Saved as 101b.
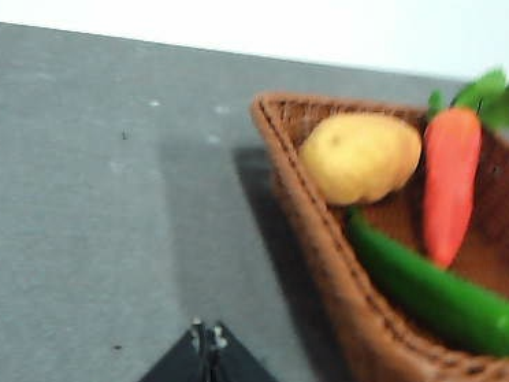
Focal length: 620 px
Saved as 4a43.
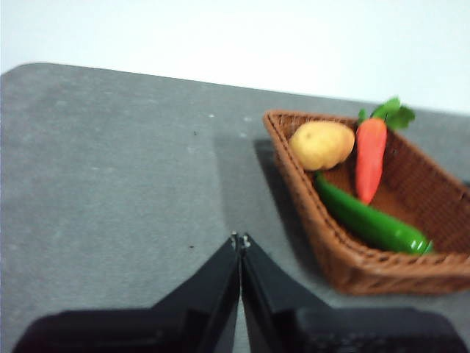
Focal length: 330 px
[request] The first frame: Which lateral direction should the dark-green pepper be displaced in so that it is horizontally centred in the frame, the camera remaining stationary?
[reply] Left
